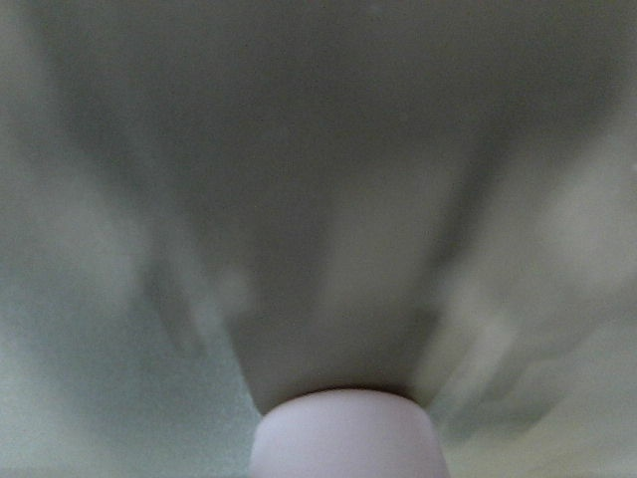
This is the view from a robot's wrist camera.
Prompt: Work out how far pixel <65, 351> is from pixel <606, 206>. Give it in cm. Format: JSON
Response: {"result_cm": 12.7}

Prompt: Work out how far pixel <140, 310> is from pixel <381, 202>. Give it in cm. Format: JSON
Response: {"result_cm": 6.1}

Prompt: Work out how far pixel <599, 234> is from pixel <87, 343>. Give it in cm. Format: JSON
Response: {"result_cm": 11.9}

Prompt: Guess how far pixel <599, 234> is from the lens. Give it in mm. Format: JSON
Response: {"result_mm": 91}

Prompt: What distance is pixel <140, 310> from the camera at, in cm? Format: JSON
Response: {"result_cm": 10.5}

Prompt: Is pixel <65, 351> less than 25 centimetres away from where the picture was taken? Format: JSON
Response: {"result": true}

